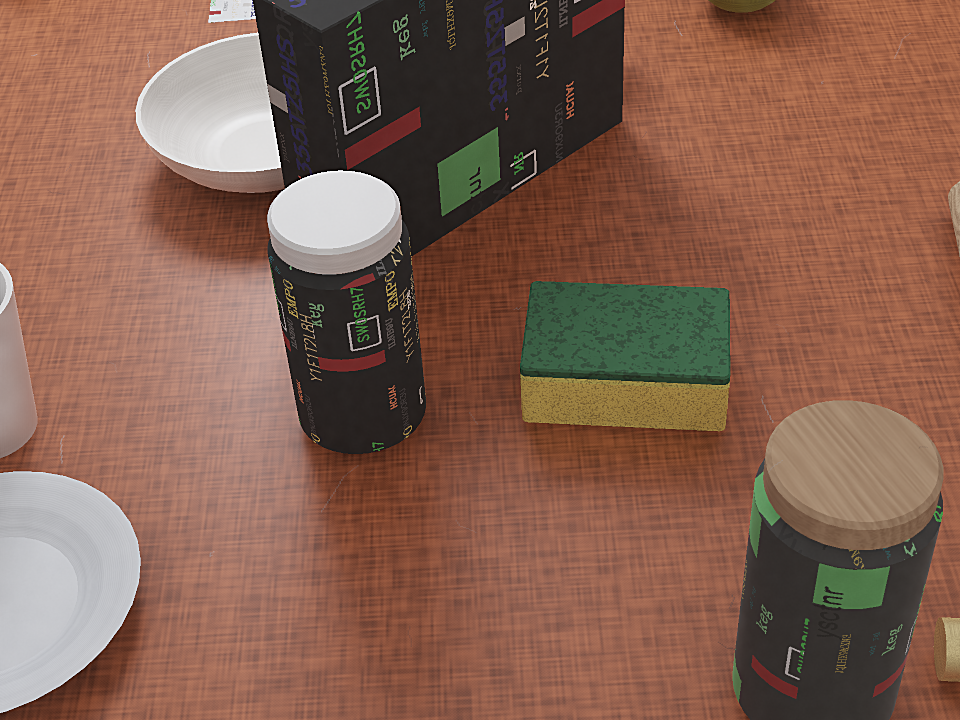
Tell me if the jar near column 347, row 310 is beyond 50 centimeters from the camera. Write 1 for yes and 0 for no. 1
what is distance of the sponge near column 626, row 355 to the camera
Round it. It's about 75 centimeters away.
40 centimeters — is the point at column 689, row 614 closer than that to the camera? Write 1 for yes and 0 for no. 0
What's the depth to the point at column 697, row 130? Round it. About 94 centimeters.
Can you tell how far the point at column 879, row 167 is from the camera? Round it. Roughly 91 centimeters.
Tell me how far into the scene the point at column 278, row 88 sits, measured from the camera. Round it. 79 centimeters, roughly.
